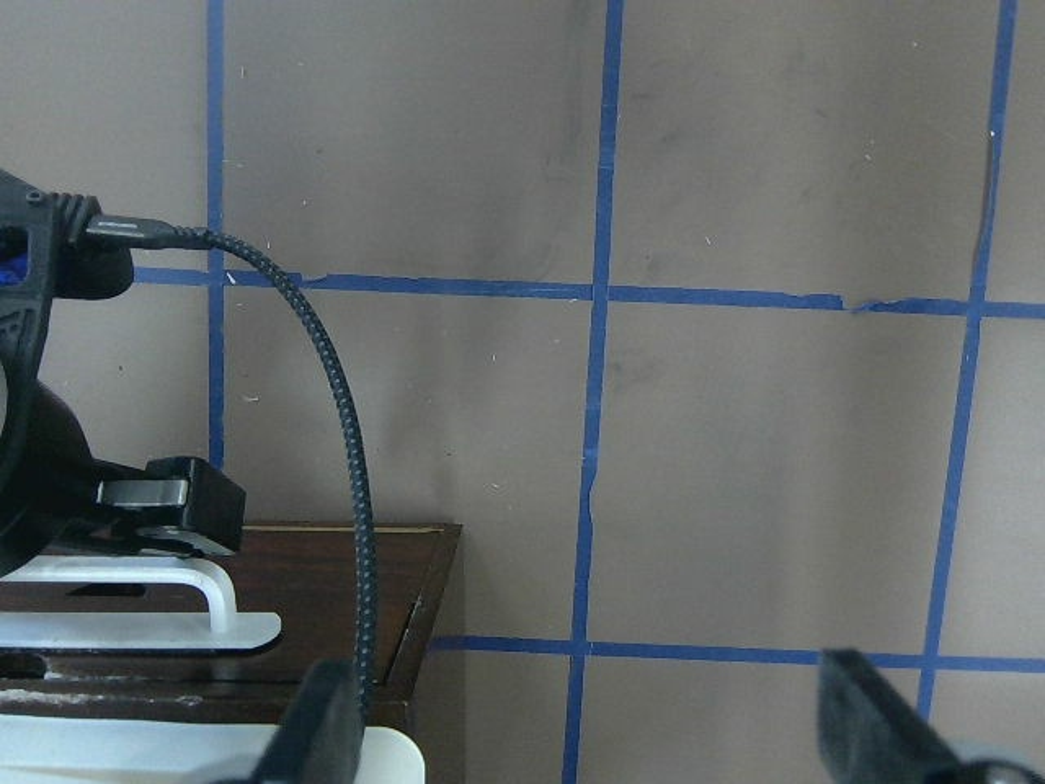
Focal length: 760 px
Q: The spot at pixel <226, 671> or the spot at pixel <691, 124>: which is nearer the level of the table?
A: The spot at pixel <691, 124> is lower.
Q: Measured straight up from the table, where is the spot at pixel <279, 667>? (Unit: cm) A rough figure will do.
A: Its height is 19 centimeters.
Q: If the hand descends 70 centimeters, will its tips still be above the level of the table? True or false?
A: False
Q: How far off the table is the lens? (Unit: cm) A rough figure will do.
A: It's 48 centimeters up.
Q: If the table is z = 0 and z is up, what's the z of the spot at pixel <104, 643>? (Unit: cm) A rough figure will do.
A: Its height is 18 centimeters.
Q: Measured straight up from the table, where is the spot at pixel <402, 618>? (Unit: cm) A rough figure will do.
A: Its height is 14 centimeters.
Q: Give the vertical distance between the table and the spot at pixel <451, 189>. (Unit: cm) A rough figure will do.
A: Its height is 0 centimeters.
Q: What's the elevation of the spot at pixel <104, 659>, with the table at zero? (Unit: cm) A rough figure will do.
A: It's 19 centimeters up.
